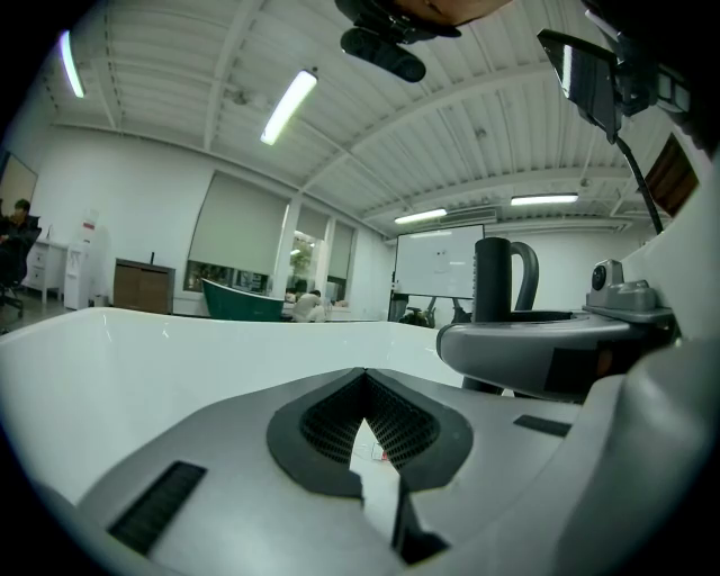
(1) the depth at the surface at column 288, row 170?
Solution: Roughly 8.4 feet.
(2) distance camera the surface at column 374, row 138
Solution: Roughly 5.5 feet.
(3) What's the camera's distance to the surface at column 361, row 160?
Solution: Roughly 7.5 feet.
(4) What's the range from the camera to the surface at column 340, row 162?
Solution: Roughly 7.1 feet.
